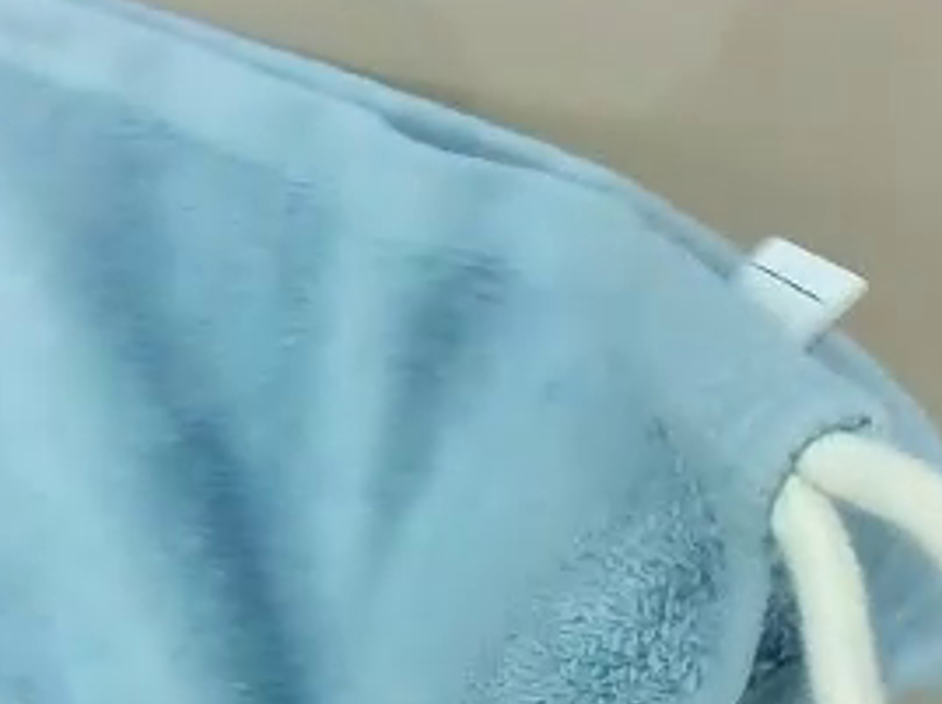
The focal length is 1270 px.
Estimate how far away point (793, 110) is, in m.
0.278
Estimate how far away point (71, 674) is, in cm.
29.5
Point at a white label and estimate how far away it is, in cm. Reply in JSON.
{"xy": [835, 288], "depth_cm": 28.4}
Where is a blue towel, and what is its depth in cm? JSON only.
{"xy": [257, 436], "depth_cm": 28.4}
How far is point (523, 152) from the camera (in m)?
0.273
